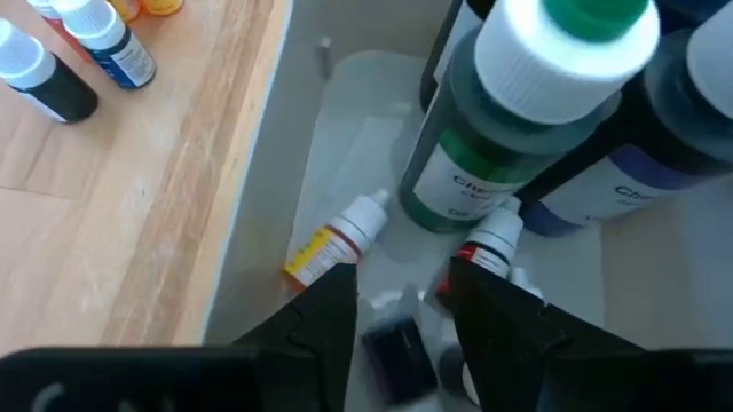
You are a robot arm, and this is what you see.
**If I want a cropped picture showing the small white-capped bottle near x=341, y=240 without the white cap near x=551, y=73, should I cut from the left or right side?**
right

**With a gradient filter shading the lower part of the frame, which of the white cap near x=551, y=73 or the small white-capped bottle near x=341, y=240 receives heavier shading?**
the small white-capped bottle

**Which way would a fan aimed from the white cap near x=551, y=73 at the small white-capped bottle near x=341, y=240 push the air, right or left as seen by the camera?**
left

